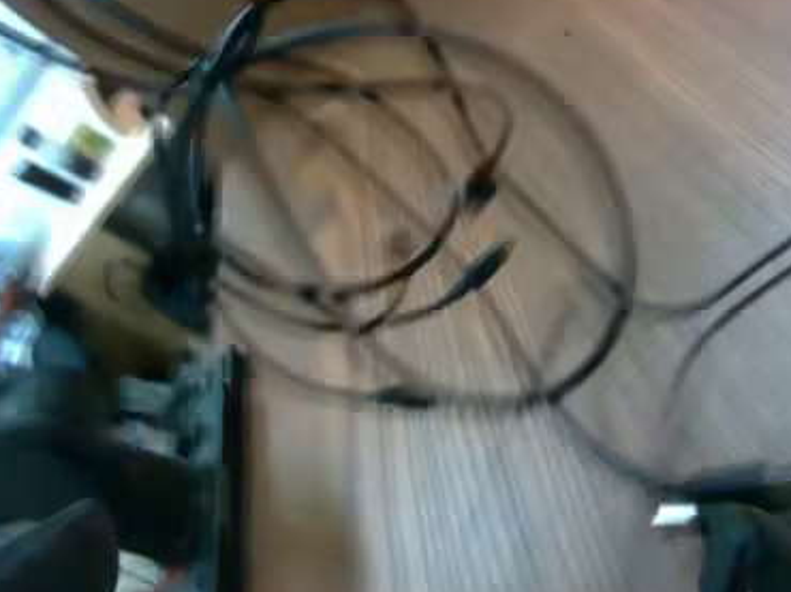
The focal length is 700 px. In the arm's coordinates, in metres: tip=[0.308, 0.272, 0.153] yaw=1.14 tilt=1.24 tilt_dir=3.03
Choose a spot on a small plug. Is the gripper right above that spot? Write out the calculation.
Small plug: pixel (732, 481)
Spot straight below the gripper: below the image
Gap right in the image ≈ -0.009 m
Gap up in the image ≈ 0.065 m
Image right, in the arm's axes = (cos(yaw), sin(yaw)) = (cos(1.14), sin(1.14)) = (0.418, 0.909)
Image up, in the arm's axes = (-sin(yaw), cos(yaw)) = (-0.909, 0.418)
Move = gap right · image right + gap up · image up = -0.009 · (0.418, 0.909) + 0.065 · (-0.909, 0.418) = (-0.063, 0.019) m
Target = tip + move = (0.308, 0.272) + (-0.063, 0.019) = (0.245, 0.291) m
Distance to move = √((-0.063)² + 0.019²) = 0.066 m
Lined up (within 0.02 m)? 0.066 ≥ 0.02, so no
